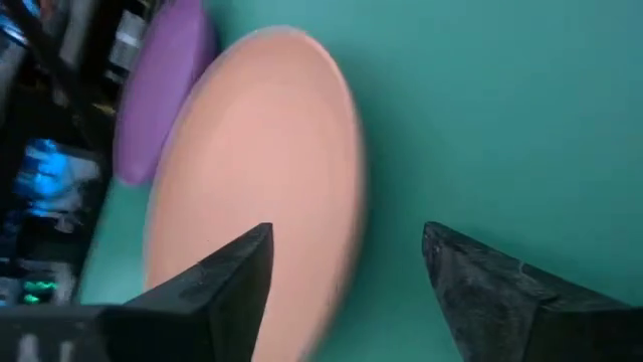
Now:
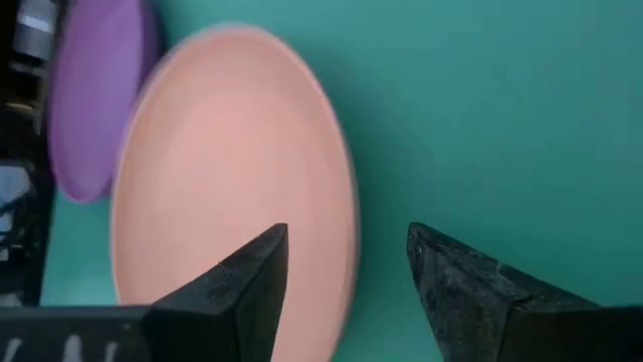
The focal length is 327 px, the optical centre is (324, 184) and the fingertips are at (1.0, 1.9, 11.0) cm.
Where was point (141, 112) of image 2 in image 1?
[187, 106]
